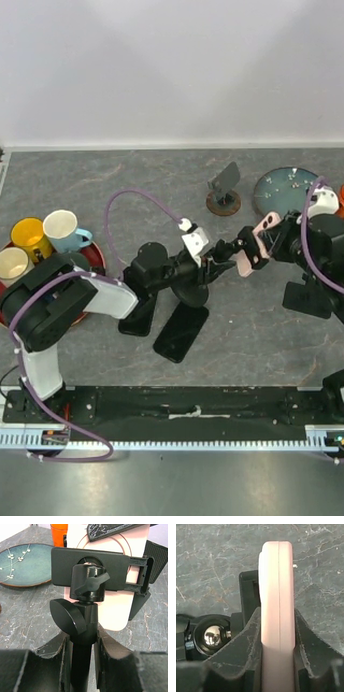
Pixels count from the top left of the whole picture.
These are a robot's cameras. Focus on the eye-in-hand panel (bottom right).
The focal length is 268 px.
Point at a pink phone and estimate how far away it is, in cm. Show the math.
Pixel: (276, 582)
Endpoints: (260, 638), (294, 637)
Apparent span = sqrt((294 - 260)**2 + (638 - 637)**2) = 34 px
Physical span ~ 1.2 cm
Depth = focal length * physical span / apparent span = 268 * 1.2 / 34 = 9.5 cm
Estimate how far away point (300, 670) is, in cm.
6.9
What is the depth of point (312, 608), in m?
0.346
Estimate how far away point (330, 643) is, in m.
0.325
